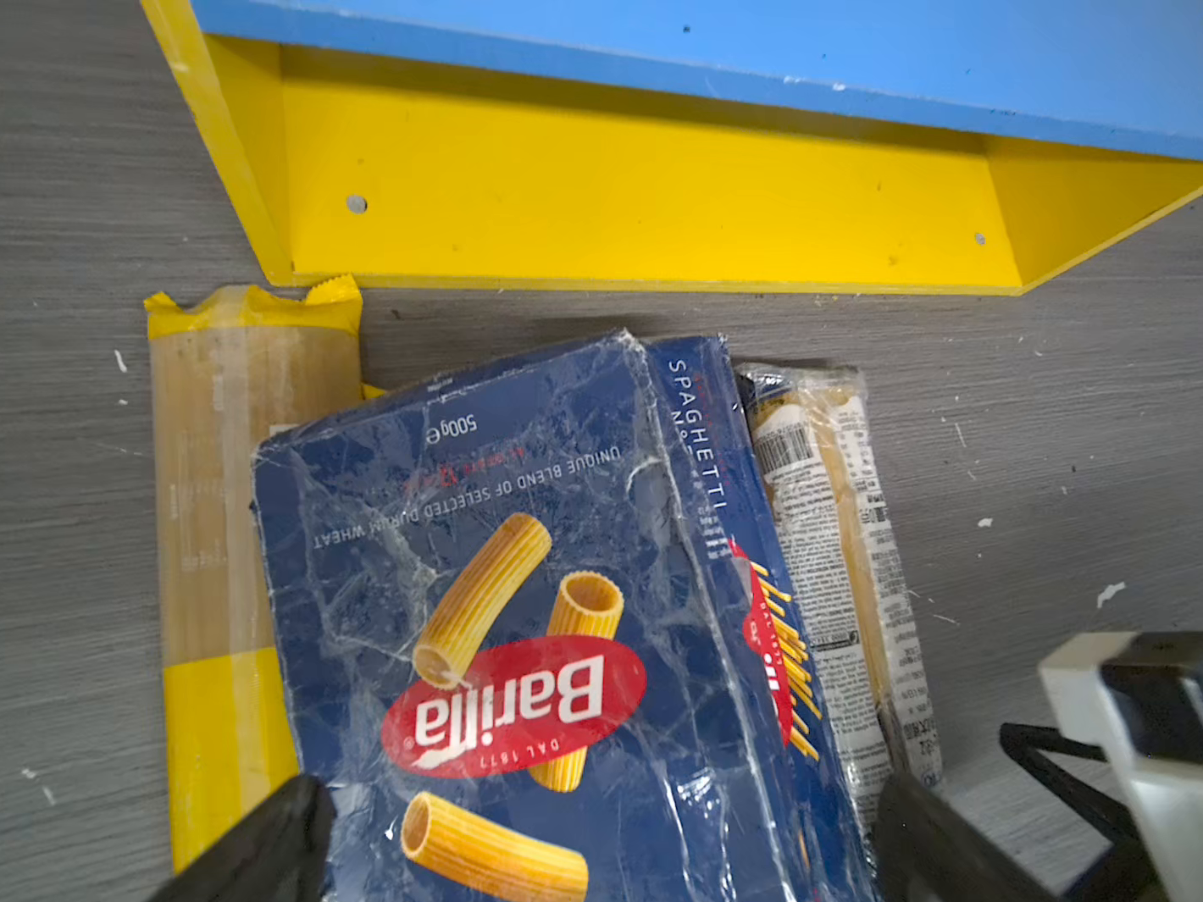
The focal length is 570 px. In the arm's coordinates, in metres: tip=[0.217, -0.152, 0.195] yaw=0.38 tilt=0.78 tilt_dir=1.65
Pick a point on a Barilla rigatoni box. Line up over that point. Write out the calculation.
Barilla rigatoni box: at (537, 732)
Spot straight below the gripper: (508, 739)
Gap right in the image ≈ 0.009 m
Gap up in the image ≈ 0.003 m
Image right, in the arm's axes = (cos(yaw), sin(yaw)) = (cos(0.38), sin(0.38)) = (0.929, 0.371)
Image up, in the arm's axes = (-sin(yaw), cos(yaw)) = (-0.371, 0.929)
Move = gap right × image right + gap up × image up = 0.009 × (0.929, 0.371) + 0.003 × (-0.371, 0.929) = (0.007, 0.006) m
New position = tip + move = (0.217, -0.152) + (0.007, 0.006) = (0.224, -0.146) m
Distance to move = √(0.007² + 0.006²) = 0.009 m
Lined up before the move (within 0.02 m)? 0.009 < 0.02, so yes
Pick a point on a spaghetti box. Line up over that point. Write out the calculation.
Spaghetti box: at (695, 379)
Spot straight below the gripper: (508, 739)
Gap right in the image ≈ 0.090 m
Gap up in the image ≈ 0.141 m
Image right, in the arm's axes = (cos(yaw), sin(yaw)) = (cos(0.38), sin(0.38)) = (0.929, 0.371)
Image up, in the arm's axes = (-sin(yaw), cos(yaw)) = (-0.371, 0.929)
Move = gap right × image right + gap up × image up = 0.090 × (0.929, 0.371) + 0.141 × (-0.371, 0.929) = (0.031, 0.164) m
New position = tip + move = (0.217, -0.152) + (0.031, 0.164) = (0.248, 0.012) m
Distance to move = √(0.031² + 0.164²) = 0.167 m
Lined up before the move (within 0.02 m)? 0.167 ≥ 0.02, so no
